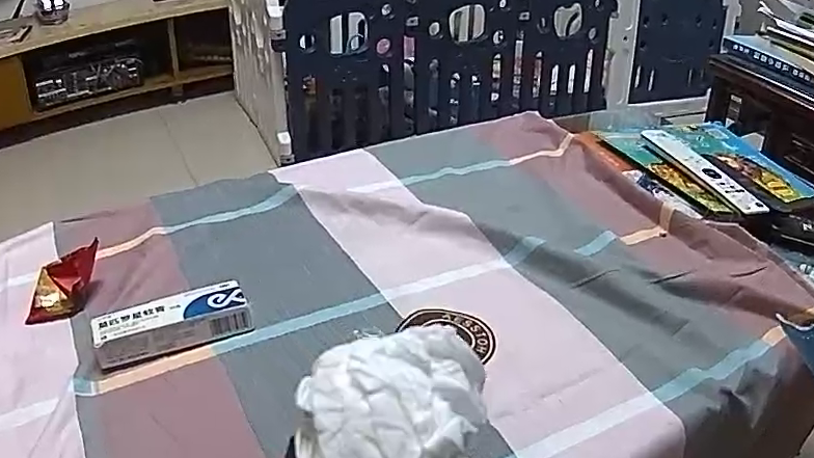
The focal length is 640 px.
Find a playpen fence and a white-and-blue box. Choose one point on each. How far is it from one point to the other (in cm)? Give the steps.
Playpen fence: pixel (497, 36), depth ≈ 179.8 cm
White-and-blue box: pixel (172, 324), depth ≈ 50.9 cm
Difference across the image ≈ 98.4 cm
Depth difference = 179.8 - 50.9 = 128.9 cm
Straight-line distance = √(difference across the image² + depth difference²) = √(98.4² + 128.9²) = 162.2 cm
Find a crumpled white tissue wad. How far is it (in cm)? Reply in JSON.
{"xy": [388, 431], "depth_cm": 10.8}
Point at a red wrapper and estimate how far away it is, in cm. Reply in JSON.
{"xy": [61, 283], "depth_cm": 54.8}
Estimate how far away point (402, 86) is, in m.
1.791
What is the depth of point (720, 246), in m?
0.598
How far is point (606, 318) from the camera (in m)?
0.534
